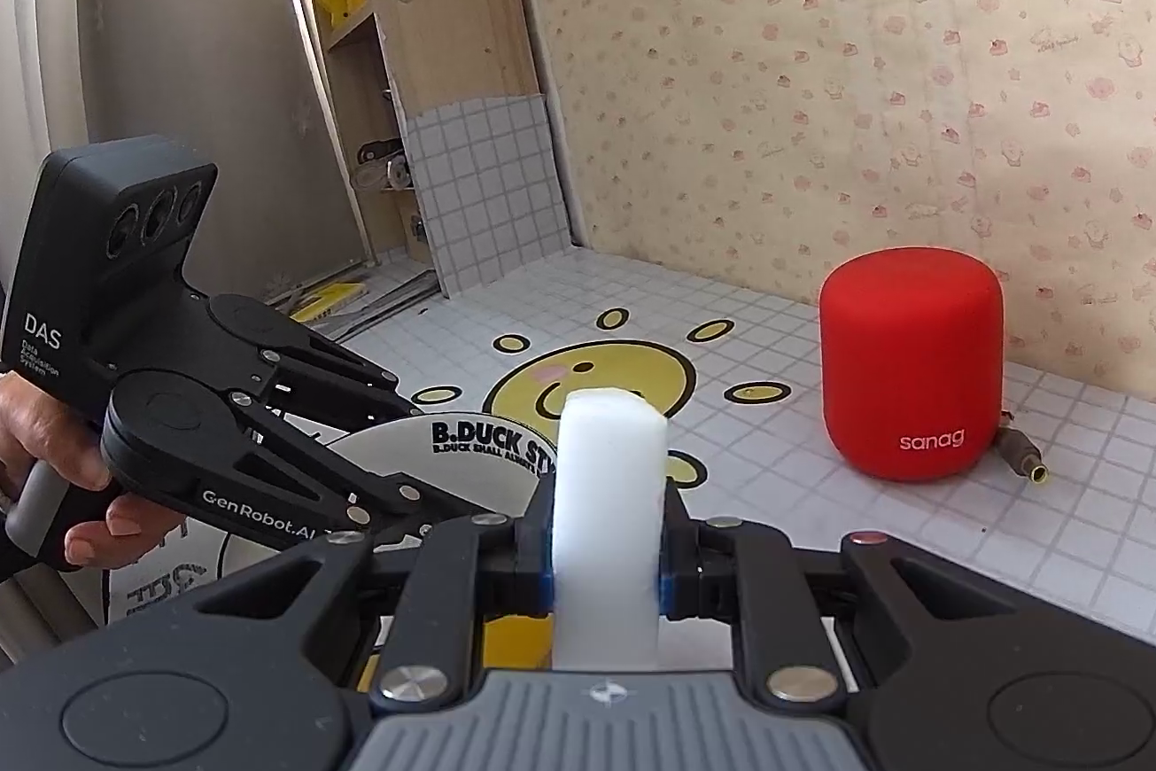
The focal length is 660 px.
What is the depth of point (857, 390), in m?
0.244
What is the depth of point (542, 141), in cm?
57.9
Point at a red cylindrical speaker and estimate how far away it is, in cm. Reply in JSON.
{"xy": [911, 321], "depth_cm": 21.9}
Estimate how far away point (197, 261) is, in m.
0.589
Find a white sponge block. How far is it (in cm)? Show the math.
Location: (611, 453)
Endpoints: (551, 527), (661, 532)
Apparent span = √((661 - 551)² + (532 - 527)²) = 110 px
Physical span ≈ 1.7 cm
Distance from the camera = focal length · physical span / apparent span = 660 · 1.7 / 110 = 10.2 cm
